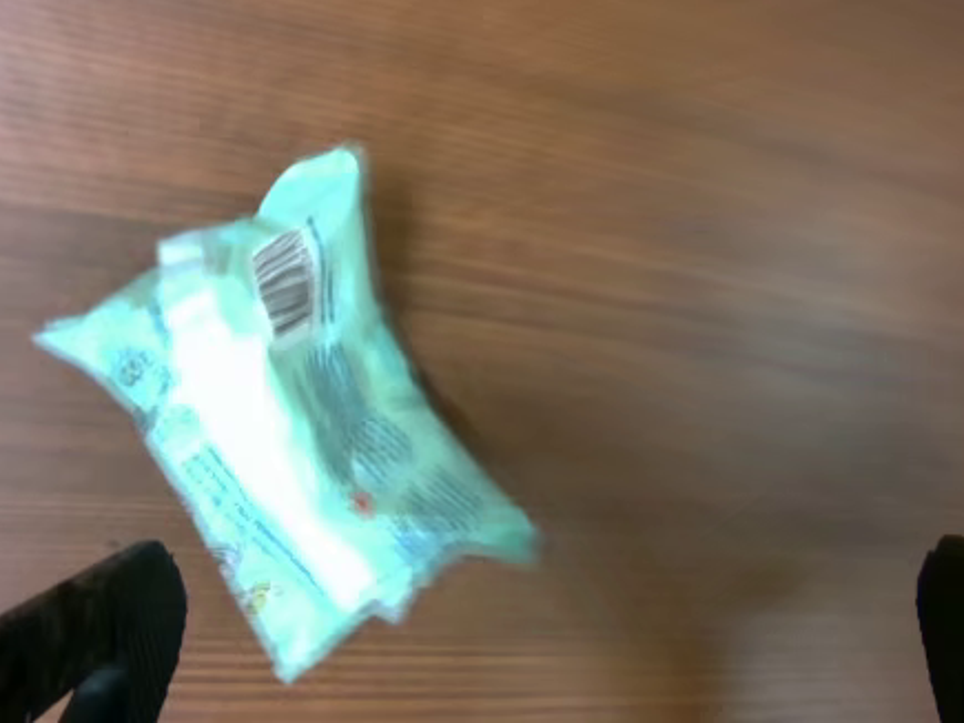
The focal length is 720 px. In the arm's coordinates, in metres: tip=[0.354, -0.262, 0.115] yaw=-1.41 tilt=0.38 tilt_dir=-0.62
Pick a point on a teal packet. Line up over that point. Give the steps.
Teal packet: at (236, 347)
Where the gripper would land: (437, 361)
Offset right in the image ≈ -0.049 m
Offset up in the image ≈ 0.015 m
Image right, in the arm's axes = (cos(yaw), sin(yaw)) = (cos(-1.41), sin(-1.41)) = (0.160, -0.987)
Image up, in the arm's axes = (-sin(yaw), cos(yaw)) = (0.987, 0.160)
Move = offset right · image right + offset up · image up = -0.049 · (0.160, -0.987) + 0.015 · (0.987, 0.160) = (0.007, 0.051) m
Target = tip + move = (0.354, -0.262) + (0.007, 0.051) = (0.361, -0.211) m
Distance to move = √(0.007² + 0.051²) = 0.051 m
Lined up before moving (within 0.02 m)? 0.051 ≥ 0.02, so no
